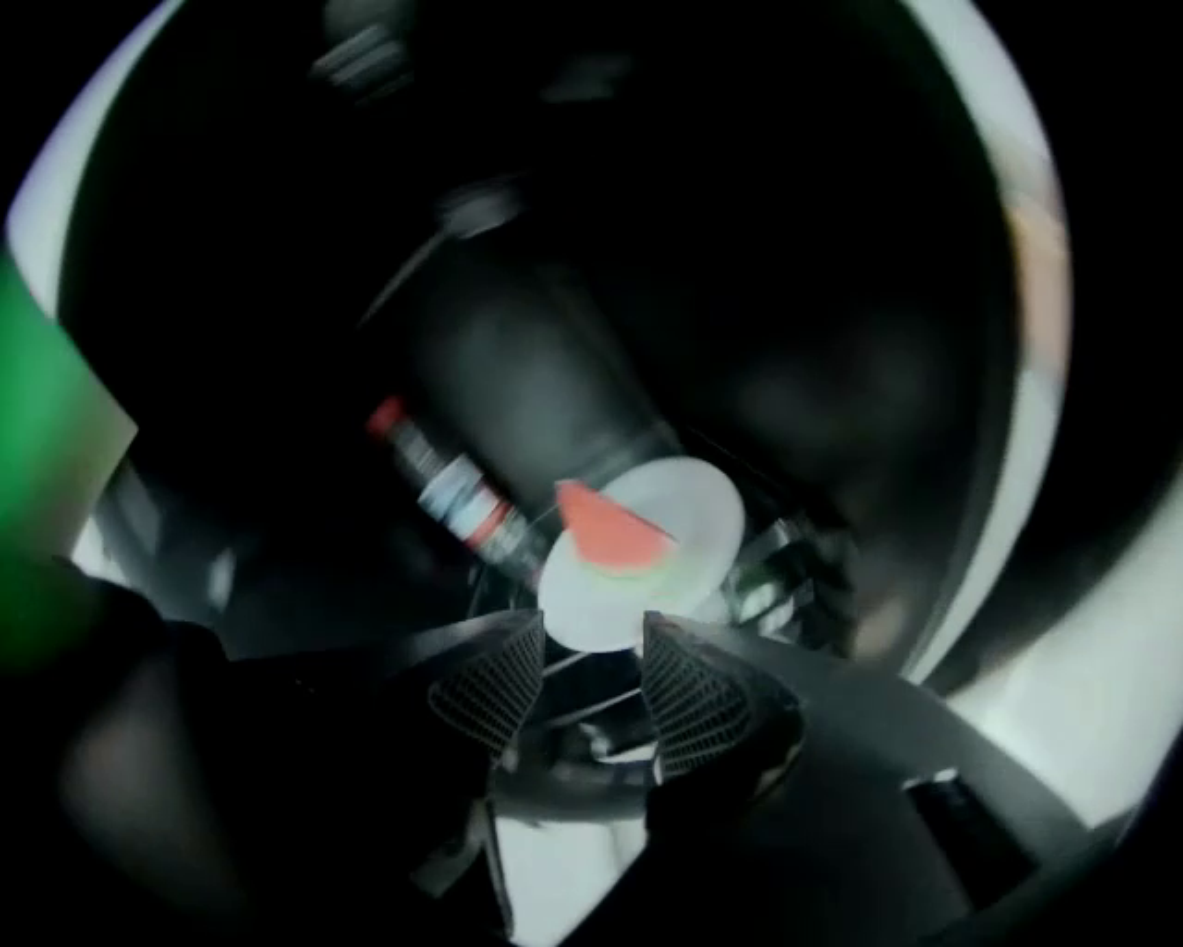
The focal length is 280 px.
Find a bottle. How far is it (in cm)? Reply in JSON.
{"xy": [457, 498], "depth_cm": 28.3}
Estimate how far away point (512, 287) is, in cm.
25.9
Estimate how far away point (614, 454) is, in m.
0.339
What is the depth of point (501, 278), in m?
0.254
